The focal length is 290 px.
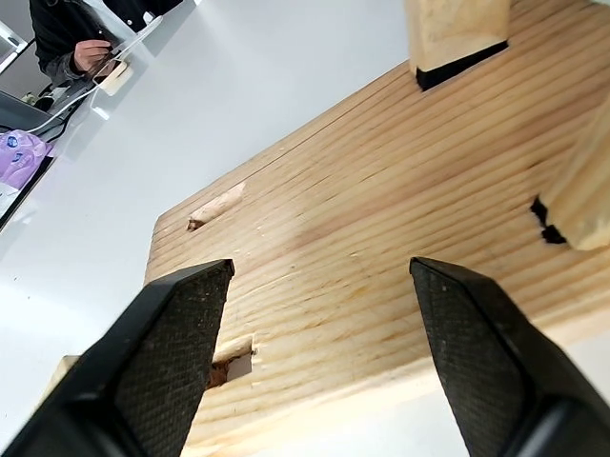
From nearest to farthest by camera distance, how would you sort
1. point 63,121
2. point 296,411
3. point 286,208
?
point 296,411 < point 286,208 < point 63,121

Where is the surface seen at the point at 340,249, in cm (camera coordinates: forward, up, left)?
(11.9, -0.1, -1.1)

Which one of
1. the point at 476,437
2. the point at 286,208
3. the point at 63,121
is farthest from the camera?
the point at 63,121

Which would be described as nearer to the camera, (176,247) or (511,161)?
(511,161)

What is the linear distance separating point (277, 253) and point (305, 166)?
0.054 m

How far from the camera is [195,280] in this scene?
77 millimetres

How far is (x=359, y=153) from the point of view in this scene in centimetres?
14.2

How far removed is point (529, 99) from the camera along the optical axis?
0.112 m

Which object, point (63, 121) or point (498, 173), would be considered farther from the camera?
point (63, 121)

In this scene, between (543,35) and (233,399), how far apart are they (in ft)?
0.653

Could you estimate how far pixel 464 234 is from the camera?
0.099m

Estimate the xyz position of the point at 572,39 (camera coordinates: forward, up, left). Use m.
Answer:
(0.117, 0.086, -0.108)

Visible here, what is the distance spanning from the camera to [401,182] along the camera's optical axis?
12.2 cm

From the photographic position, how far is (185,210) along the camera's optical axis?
0.195m

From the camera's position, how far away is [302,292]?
118mm

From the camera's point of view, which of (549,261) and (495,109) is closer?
(549,261)

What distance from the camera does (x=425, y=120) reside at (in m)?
0.132

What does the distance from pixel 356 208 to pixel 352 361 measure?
0.062 meters

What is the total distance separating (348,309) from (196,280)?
5.4cm

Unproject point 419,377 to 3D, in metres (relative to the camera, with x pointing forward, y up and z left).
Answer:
(0.087, -0.039, -0.032)

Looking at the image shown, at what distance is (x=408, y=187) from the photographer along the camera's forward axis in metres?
0.119

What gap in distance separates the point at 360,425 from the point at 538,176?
0.347 ft

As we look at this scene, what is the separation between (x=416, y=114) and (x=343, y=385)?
12.1 cm
